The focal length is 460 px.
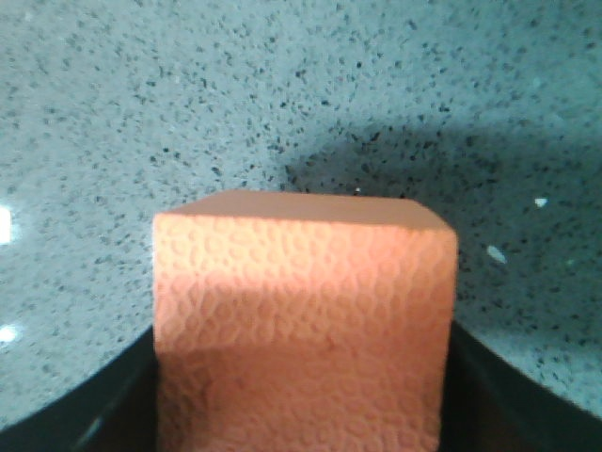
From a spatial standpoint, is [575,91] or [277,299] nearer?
[277,299]

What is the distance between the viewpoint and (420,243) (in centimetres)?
8.7

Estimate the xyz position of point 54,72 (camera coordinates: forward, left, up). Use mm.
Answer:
(191, 100, 58)

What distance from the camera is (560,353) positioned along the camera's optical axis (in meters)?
0.158

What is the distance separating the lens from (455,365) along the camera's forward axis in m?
0.089

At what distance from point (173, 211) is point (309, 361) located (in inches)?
1.62

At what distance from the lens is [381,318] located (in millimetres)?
90

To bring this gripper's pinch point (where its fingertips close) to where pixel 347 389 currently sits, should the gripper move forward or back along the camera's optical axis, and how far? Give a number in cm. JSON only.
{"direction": "back", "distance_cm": 2.4}

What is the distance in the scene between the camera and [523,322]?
0.160 m

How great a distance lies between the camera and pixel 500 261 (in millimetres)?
159

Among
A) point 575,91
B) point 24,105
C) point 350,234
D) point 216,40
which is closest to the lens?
point 350,234

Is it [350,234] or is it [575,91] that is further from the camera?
[575,91]

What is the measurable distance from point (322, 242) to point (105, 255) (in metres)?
0.136

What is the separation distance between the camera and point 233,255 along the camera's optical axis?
91 millimetres

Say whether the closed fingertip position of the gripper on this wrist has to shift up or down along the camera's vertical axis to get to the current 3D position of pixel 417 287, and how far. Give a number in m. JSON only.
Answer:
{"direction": "up", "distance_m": 0.018}

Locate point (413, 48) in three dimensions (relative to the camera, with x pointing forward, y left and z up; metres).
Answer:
(0.159, -0.039, 0.057)

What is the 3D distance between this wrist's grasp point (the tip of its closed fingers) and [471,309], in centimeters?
7.5

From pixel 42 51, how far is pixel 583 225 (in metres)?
0.214

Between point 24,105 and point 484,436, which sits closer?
point 484,436

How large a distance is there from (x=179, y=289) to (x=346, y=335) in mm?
35

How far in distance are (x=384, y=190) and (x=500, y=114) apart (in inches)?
1.78

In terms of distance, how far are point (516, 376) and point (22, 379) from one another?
0.216 m

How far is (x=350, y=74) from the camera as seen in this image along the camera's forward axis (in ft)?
0.539

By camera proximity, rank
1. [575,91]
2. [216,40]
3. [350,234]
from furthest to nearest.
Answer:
[216,40] > [575,91] > [350,234]

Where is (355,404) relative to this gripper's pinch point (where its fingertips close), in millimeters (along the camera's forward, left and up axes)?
(-24, -8, -6)

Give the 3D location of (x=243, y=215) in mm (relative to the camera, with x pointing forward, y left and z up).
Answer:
(93, 11, 0)

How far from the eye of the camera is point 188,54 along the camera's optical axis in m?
0.177
